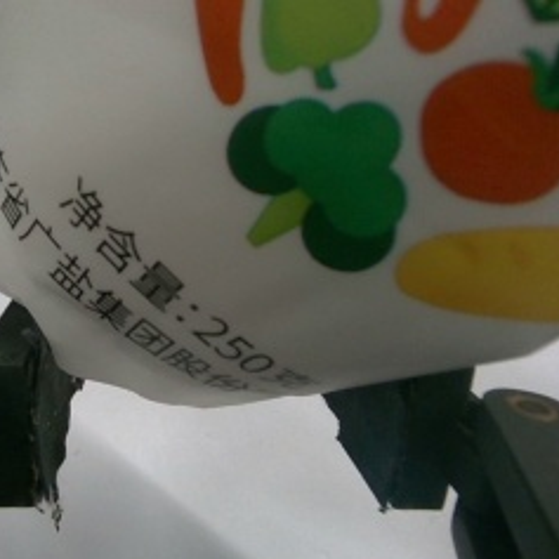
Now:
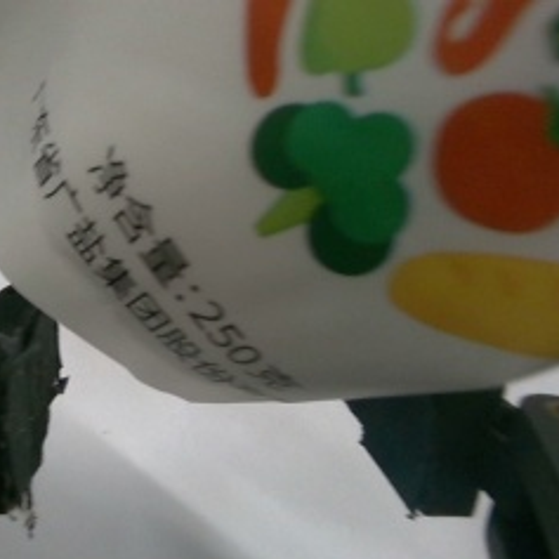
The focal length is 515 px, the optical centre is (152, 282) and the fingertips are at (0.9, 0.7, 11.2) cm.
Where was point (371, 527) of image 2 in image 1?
[346, 521]
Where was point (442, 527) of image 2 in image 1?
[411, 521]
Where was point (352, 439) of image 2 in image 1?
[328, 436]
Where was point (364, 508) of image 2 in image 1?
[337, 503]
